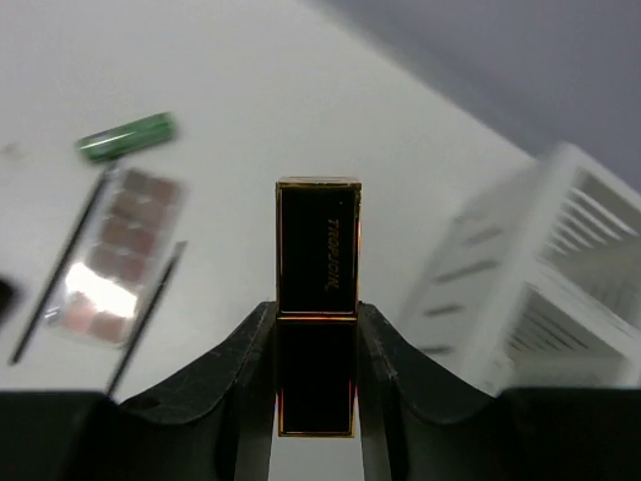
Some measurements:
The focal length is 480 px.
depth of the surface at column 488, row 328 - 26.0 centimetres
3D dist the white organizer located at column 565, row 281 to the black-gold case located at column 318, row 284 - 20.9 centimetres
the black-gold case located at column 318, row 284 depth estimate - 13.0 centimetres
range the surface at column 267, row 344 to the surface at column 234, row 317 - 25.4 centimetres
depth at the white organizer located at column 565, row 281 - 28.1 centimetres
the surface at column 479, row 44 camera range - 42.7 centimetres
